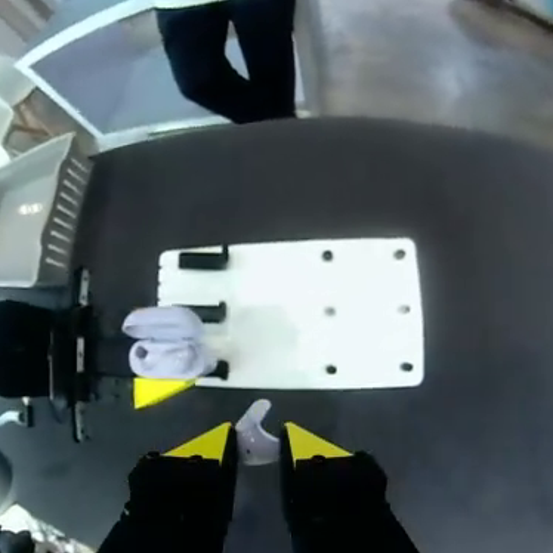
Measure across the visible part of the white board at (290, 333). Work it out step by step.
Physical span ≈ 15.6 cm
Edges: (289, 243), (292, 388)
Apparent span = √((292 - 289)² + (388 - 243)²) = 145 px
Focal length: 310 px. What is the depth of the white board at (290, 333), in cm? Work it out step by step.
Distance = focal length × physical span / apparent span = 310 × 15.6 / 145 = 33.4 cm
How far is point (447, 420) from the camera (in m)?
0.291
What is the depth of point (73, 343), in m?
0.196
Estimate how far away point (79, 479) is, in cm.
36.0
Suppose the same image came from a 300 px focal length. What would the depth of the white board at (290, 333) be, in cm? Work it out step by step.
Distance = focal length × physical span / apparent span = 300 × 15.6 / 145 = 32.3 cm
